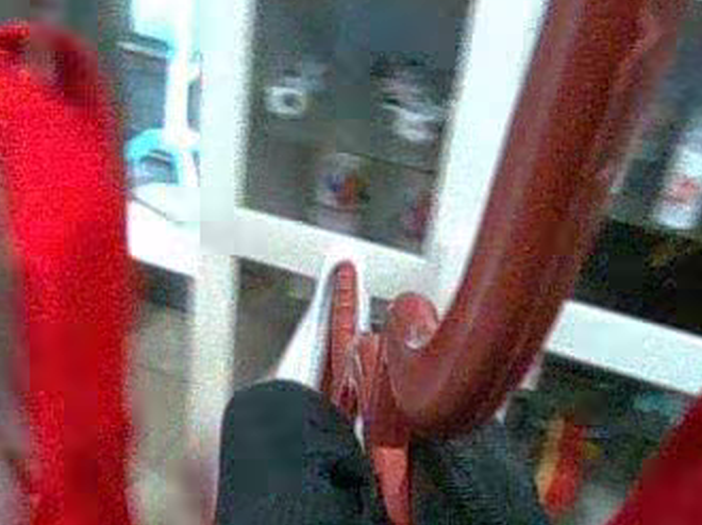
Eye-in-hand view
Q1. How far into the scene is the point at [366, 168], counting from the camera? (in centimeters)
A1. ~102.4 cm.

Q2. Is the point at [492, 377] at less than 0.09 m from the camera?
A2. Yes.

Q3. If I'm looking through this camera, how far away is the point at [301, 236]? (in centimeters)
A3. ~104.6 cm.

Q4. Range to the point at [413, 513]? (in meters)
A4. ~0.070 m.

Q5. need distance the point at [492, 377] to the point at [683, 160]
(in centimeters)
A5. ~88.8 cm.

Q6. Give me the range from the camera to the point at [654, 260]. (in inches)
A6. ~36.6 in.

